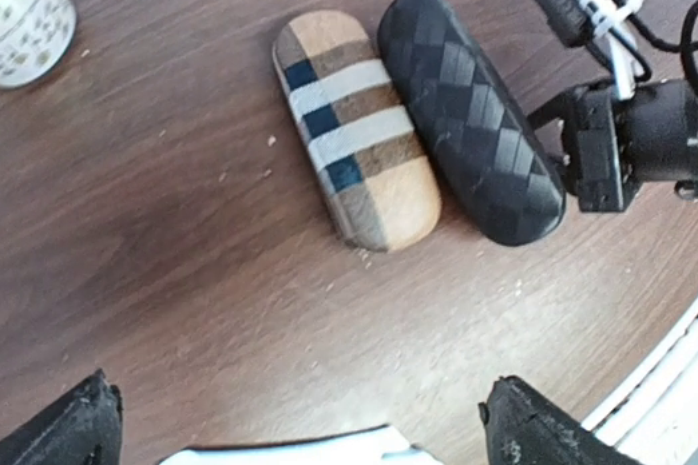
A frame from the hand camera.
The tan striped oblong case at pixel <375, 174> — how wide is it in reality? Answer in a sentence.
I'd say 6.2 cm.
Find the distance between the black case at pixel <472, 128> and the camera. Tell me briefly.
Around 23.2 cm.
